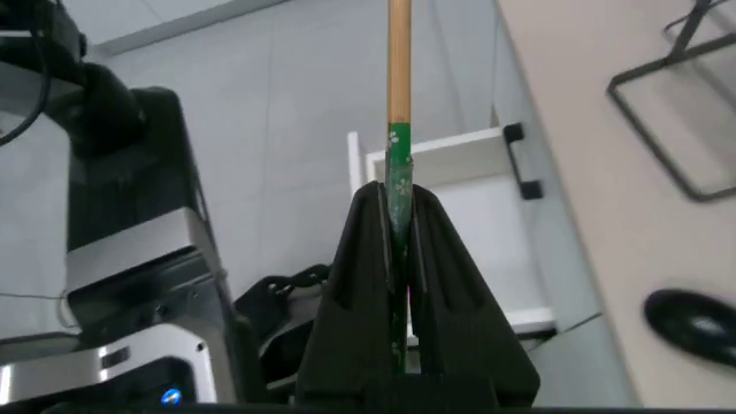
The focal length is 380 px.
Please tell me the depth of pixel (221, 113) as seen from the camera. (Unit: m)
=> 1.65 metres
What's the z-distance of pixel (260, 171) from the camera? (Unit: m)
=> 1.46 metres
Find the distance between pixel (526, 38) and the camera. (Unit: m)
=> 0.36 metres
Estimate how far from the lens pixel (714, 342) is. (Unit: m)
=> 0.22 metres
What is the distance between the camera and pixel (263, 161)? (Unit: m)
=> 1.47 metres
Where along the depth axis is pixel (144, 37), counting from the camera? (Unit: m)
=> 1.97 metres
